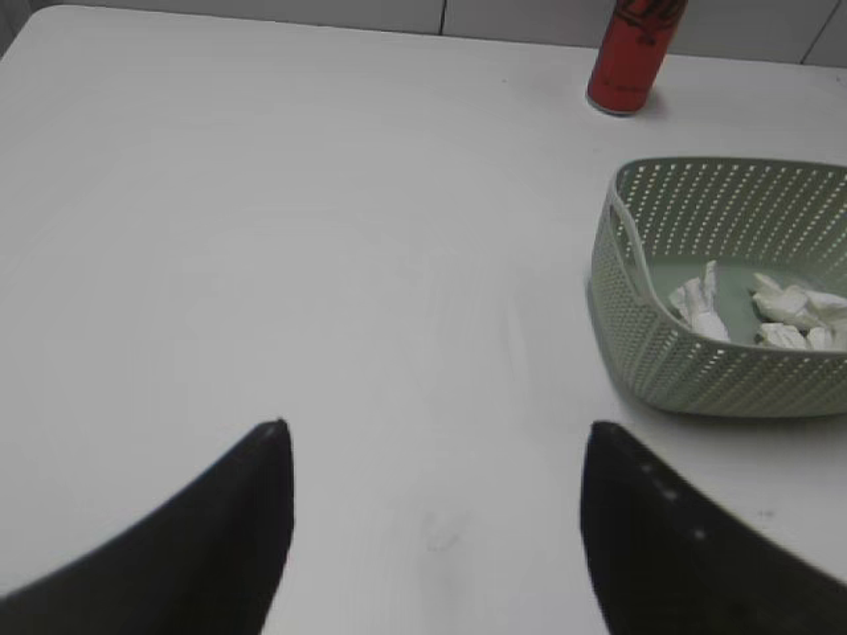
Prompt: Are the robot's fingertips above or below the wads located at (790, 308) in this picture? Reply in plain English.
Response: The robot's fingertips appear below the wads located at (790, 308) in the picture.

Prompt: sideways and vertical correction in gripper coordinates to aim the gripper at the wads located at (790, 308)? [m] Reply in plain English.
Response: To line the gripper up with the wads located at (790, 308) in its own frame, it should move 0.233 m to the right and 0.083 m down.

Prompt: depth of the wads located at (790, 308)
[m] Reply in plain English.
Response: From the lens, the wads located at (790, 308) are about 0.428 m away.

